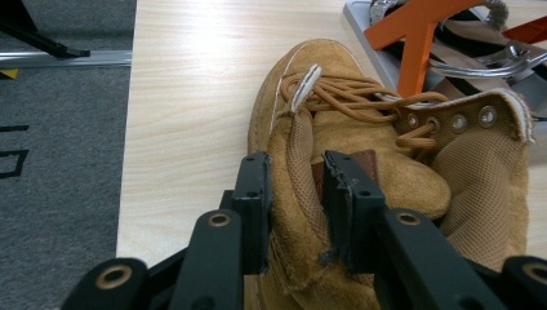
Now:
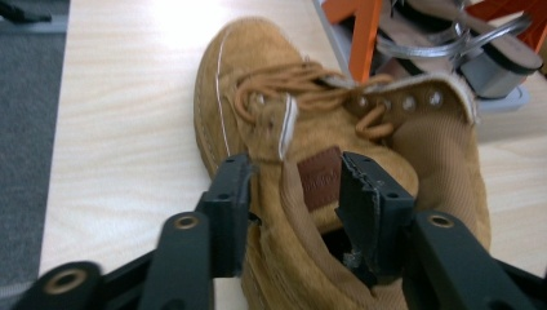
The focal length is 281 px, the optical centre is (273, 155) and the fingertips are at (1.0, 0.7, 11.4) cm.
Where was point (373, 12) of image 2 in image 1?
[426, 37]
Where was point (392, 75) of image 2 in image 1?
[445, 95]
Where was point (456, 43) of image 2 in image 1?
[517, 63]
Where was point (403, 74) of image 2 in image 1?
[456, 94]
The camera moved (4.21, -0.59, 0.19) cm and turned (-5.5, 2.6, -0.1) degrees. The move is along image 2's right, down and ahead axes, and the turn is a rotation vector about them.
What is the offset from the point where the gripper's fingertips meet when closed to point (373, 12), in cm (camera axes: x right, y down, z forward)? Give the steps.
Same point in image 1: (426, 37)
Lens distortion: small
Without the rotation = (426, 37) rotated by (5.5, -2.6, 0.1) degrees = (417, 7)
Shift in x = 417 - 373 = 44 px
Pixels from centre = 417 - 273 = 144 px
Depth = (focal length × move right - pixels from centre × move ahead) / shift = (281 × 4.21 - 144 × 0.19) / 44 = (1183.01 - 27.36) / 44 = 1155.65 / 44 = 26.3 cm
Right of the camera ≈ 9.5 cm
Down from the camera ≈ -13.5 cm
From the fingertips = (right, down, depth) - fingertips = (9.5, -13.5, 26.3) - (1.0, 0.7, 11.4) = (8.5, -14.2, 14.9) cm
Is that point where the fingertips would close? no
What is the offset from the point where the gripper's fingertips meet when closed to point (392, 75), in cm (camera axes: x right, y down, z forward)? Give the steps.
Same point in image 1: (445, 95)
Lens distortion: small
Without the rotation = (445, 95) rotated by (5.5, -2.6, 0.1) degrees = (432, 68)
Shift in x = 432 - 392 = 40 px
Pixels from centre = 432 - 273 = 159 px
Depth = (focal length × move right - pixels from centre × move ahead) / shift = (281 × 4.21 - 159 × 0.19) / 40 = (1183.01 - 30.21) / 40 = 1152.8 / 40 = 28.8 cm
Right of the camera = (x - centre x) × depth / focal length = (392 - 273) × 28.8 / 281 = 12.2 cm
Down from the camera = (y - centre y) × depth / focal length = (75 - 155) × 28.8 / 281 = -8.2 cm
From the fingertips = (right, down, depth) - fingertips = (12.2, -8.2, 28.8) - (1.0, 0.7, 11.4) = (11.2, -8.9, 17.4) cm
Is that point where the fingertips would close? no
